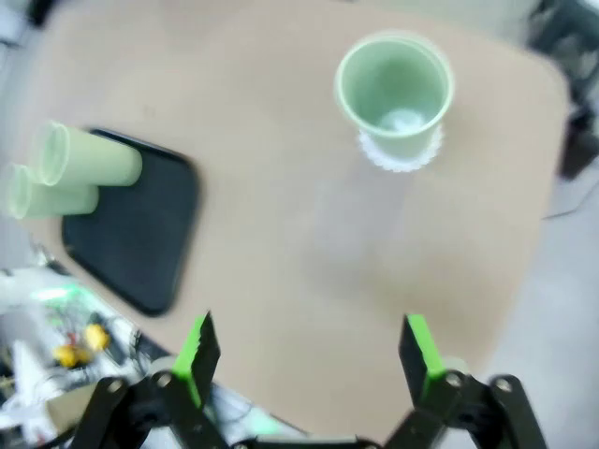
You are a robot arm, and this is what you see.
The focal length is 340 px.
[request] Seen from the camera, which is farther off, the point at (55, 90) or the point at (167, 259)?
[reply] the point at (55, 90)
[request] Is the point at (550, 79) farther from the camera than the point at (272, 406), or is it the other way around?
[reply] the point at (272, 406)
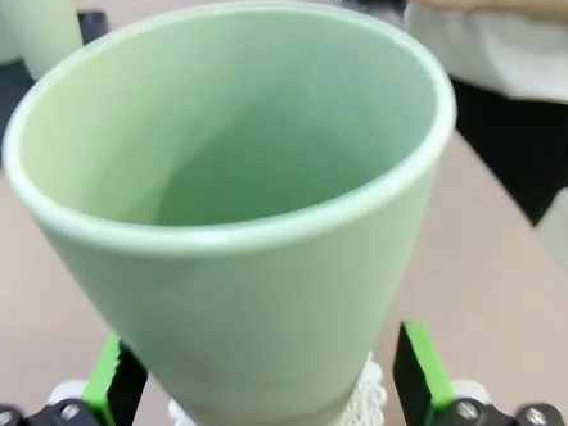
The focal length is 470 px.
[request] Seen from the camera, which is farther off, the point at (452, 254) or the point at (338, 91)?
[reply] the point at (452, 254)
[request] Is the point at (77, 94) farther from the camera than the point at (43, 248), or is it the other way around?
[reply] the point at (43, 248)
